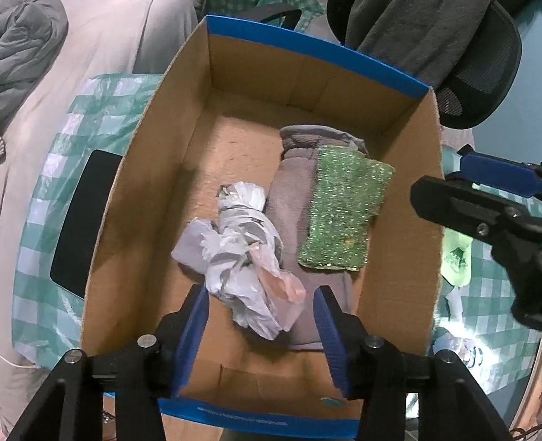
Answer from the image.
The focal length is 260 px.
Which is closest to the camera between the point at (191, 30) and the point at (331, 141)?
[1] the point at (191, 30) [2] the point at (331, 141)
2
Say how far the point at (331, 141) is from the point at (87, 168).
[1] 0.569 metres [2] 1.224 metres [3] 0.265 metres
3
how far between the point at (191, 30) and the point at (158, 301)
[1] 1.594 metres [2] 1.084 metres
2
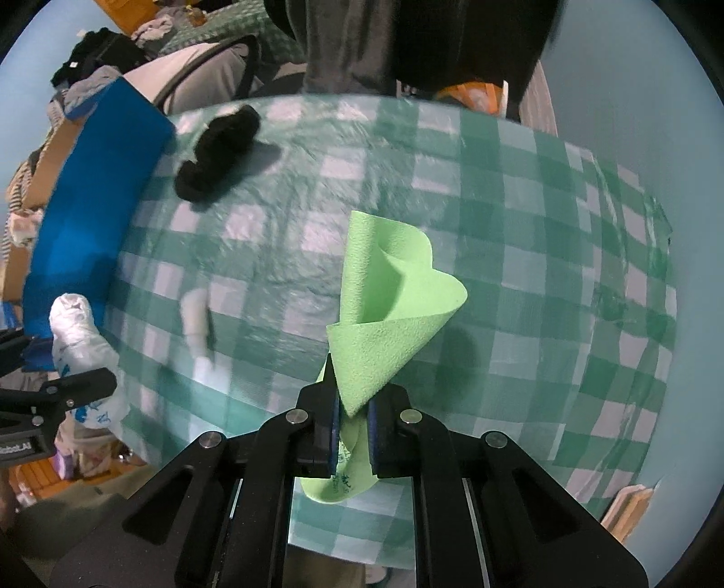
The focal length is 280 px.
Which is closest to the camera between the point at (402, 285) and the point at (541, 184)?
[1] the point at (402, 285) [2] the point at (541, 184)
1
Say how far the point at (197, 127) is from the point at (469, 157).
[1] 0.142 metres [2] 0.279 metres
2
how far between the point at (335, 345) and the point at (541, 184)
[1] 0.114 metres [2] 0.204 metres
2
